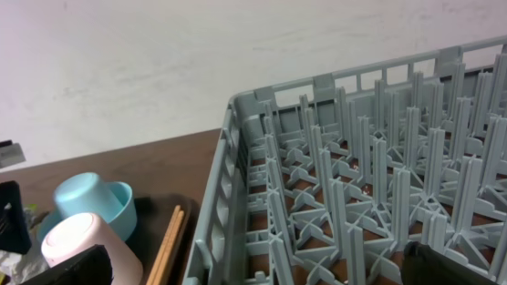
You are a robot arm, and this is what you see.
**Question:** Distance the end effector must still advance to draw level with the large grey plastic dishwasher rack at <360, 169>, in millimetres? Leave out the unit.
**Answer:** 266

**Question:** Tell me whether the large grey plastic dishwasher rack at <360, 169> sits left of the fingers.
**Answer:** No.

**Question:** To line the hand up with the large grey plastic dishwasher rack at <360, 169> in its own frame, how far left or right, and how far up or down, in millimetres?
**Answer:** right by 138, down by 93

